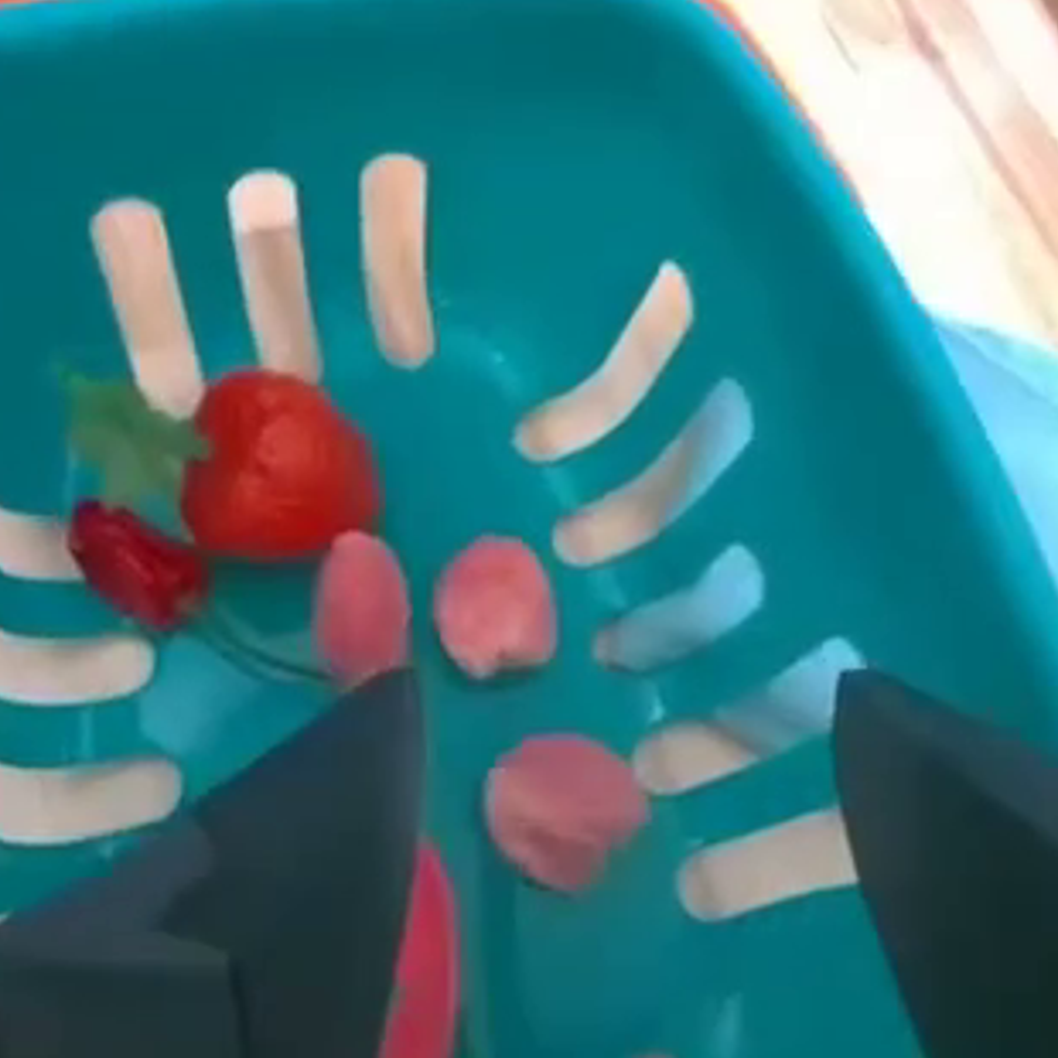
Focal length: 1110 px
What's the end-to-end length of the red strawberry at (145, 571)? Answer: Approx. 2.9 centimetres
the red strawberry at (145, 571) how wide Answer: Approx. 1.8 centimetres
